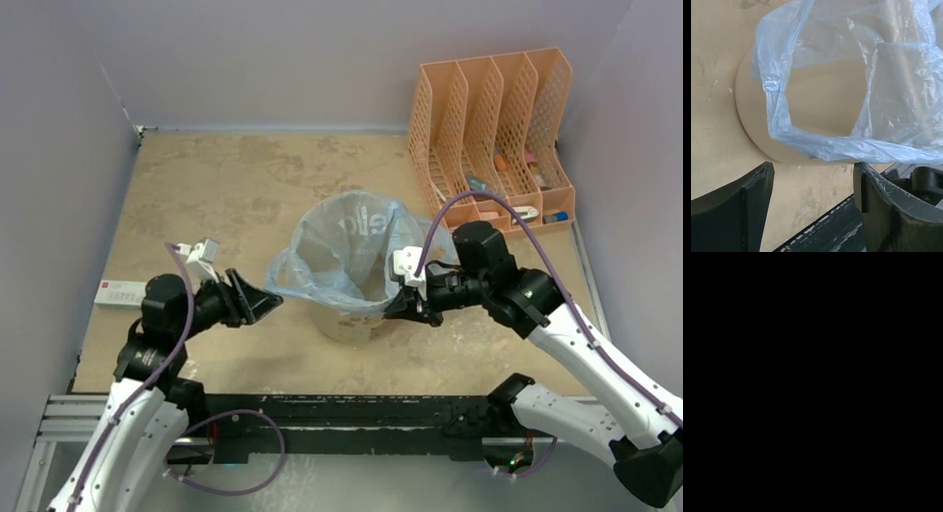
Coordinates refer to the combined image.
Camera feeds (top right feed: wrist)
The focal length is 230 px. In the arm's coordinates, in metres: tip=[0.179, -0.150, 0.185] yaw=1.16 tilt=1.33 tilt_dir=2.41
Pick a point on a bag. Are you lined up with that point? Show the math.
Bag: at (896, 79)
Spot straight below the gripper: (696, 182)
Offset right in the image: about 0.026 m
Offset up in the image: about 0.059 m
Image right, in the arm's axes = (cos(yaw), sin(yaw)) = (cos(1.16), sin(1.16)) = (0.399, 0.917)
Image up, in the arm's axes = (-sin(yaw), cos(yaw)) = (-0.917, 0.399)
Move = offset right * image right + offset up * image up = 0.026 * (0.399, 0.917) + 0.059 * (-0.917, 0.399) = (-0.044, 0.047) m
Goal = tip + move = (0.179, -0.150) + (-0.044, 0.047) = (0.135, -0.103) m
Length of the move = sqrt((-0.044)^2 + 0.047^2) = 0.064 m
Lined up (within 0.02 m)? 0.064 >= 0.02, so no
